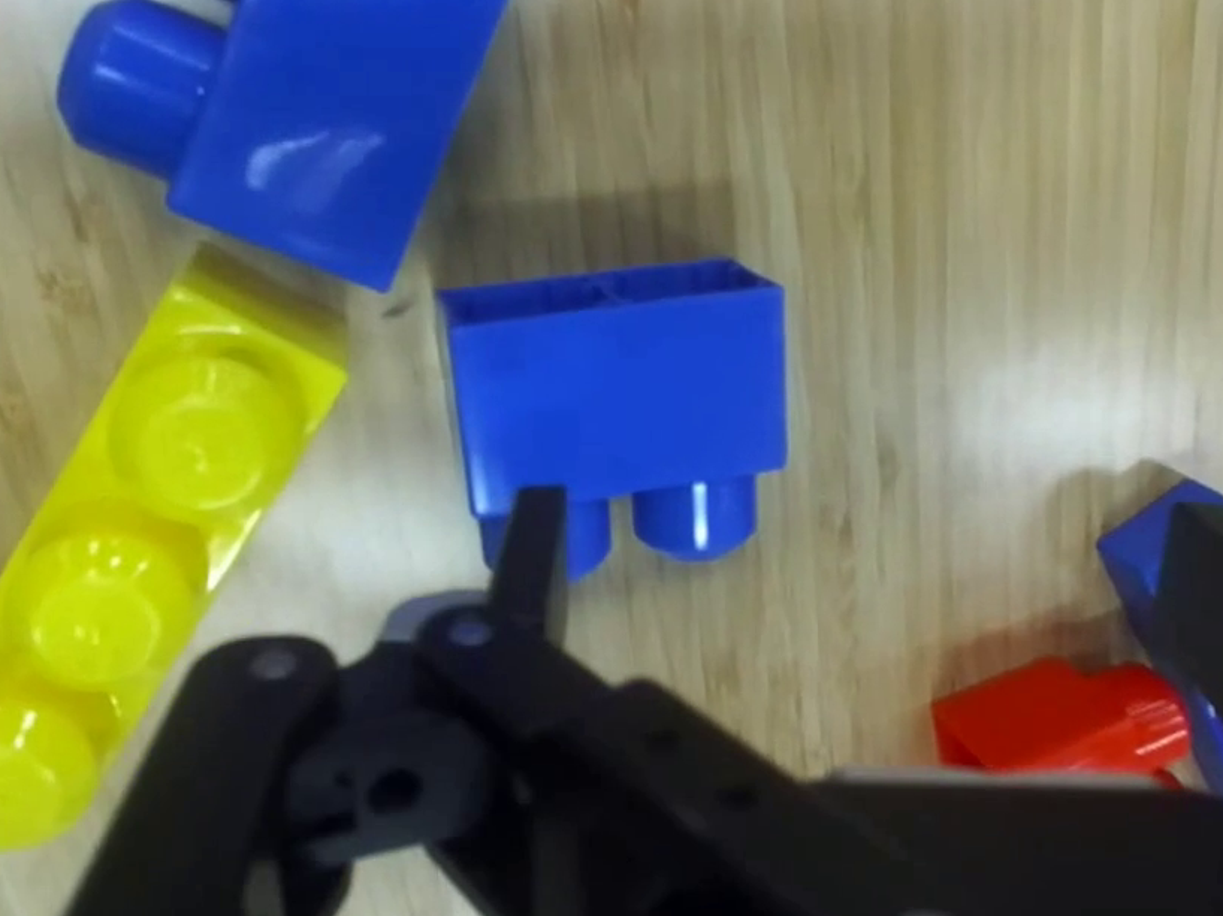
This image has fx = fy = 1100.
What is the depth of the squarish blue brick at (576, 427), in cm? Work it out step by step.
Actual size ≈ 6.2 cm
Endpoints: (459, 442), (787, 401)
Apparent size = √((787 − 459)² + (442 − 401)²) = 331 px
Depth = focal length × actual size ÷ apparent size = 1100 × 6.2 ÷ 331 = 20.6 cm
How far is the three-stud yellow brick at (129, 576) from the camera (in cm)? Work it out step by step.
Actual size ≈ 3.2 cm
Endpoints: (33, 519), (200, 618)
Apparent size = √((200 − 33)² + (618 − 519)²) = 194 px
Depth = focal length × actual size ÷ apparent size = 1100 × 3.2 ÷ 194 = 18.1 cm
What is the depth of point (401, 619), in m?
0.239
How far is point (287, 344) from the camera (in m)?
0.177
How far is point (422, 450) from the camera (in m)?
0.230
